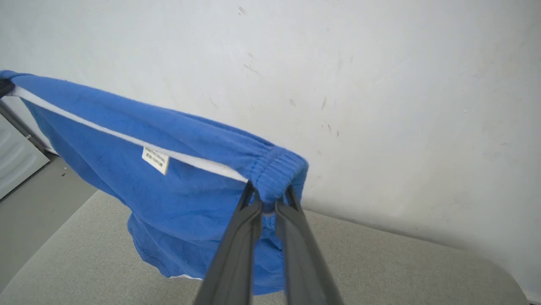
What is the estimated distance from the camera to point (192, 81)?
47.7cm

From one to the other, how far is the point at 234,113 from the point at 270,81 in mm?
139

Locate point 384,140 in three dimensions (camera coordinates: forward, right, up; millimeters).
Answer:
(401, 222, 22)

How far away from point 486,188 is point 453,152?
0.120 m

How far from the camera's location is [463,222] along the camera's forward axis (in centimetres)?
47.2

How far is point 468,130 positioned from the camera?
328mm

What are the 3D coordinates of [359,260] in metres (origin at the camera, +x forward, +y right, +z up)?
(0.419, 0.182, -0.219)

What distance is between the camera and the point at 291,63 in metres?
0.361

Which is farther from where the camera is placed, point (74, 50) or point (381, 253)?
point (74, 50)

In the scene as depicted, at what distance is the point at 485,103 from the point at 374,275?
0.345m

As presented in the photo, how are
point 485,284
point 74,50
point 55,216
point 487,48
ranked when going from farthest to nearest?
point 55,216
point 74,50
point 485,284
point 487,48

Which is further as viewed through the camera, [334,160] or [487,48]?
[334,160]

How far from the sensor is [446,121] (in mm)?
332

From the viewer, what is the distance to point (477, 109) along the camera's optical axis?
30.2 centimetres

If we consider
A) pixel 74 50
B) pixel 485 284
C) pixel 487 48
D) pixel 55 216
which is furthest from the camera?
pixel 55 216

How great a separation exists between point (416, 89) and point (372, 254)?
32.5cm

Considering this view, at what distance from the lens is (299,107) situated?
0.421m

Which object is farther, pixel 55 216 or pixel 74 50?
pixel 55 216

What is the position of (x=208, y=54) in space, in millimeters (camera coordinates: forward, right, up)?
(412, -122, 193)

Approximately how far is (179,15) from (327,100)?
313mm

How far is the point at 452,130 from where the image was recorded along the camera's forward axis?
339 mm

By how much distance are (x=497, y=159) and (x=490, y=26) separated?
23.6cm

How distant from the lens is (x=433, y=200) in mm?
460
